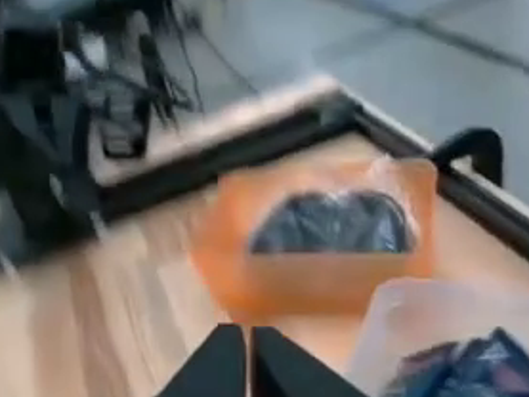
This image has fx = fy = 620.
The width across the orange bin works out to 7.4 in.
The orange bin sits 19.4 in from the camera.
